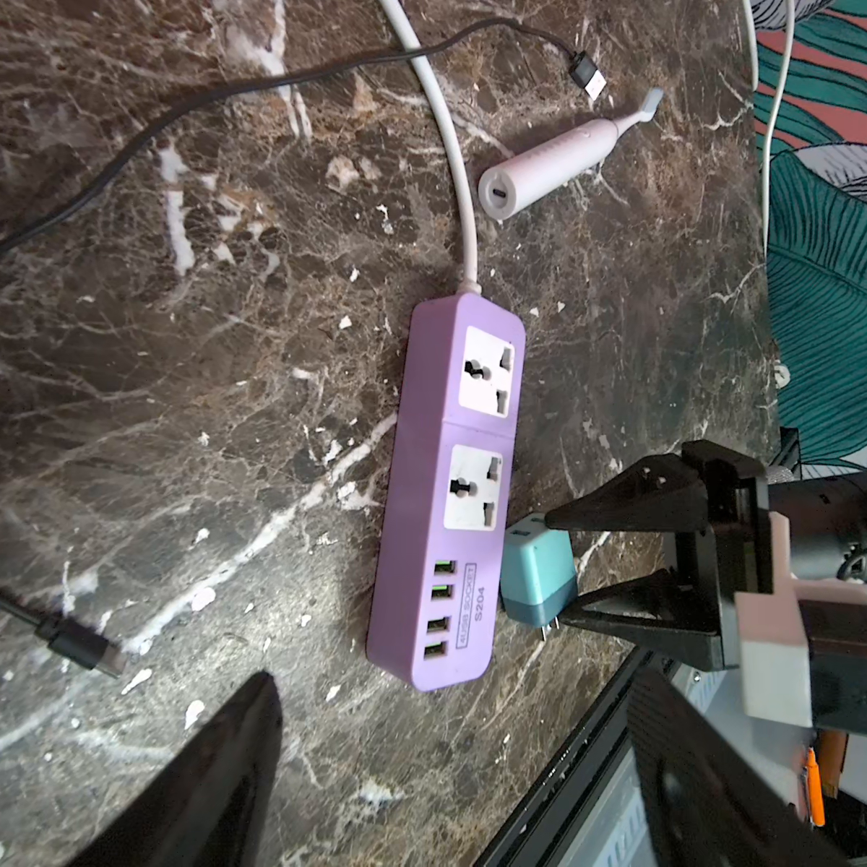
gripper lateral delta to the teal charger adapter at [540, 567] (centimetres)	right 4.2
the teal charger adapter at [540, 567] offset from fingertips along pointing direction (centimetres)	11.9
the purple power strip at [429, 642] ahead of fingertips along the tool axis (centimetres)	7.6
fingertip distance (the black USB plug at [72, 639]) (centimetres)	12.0
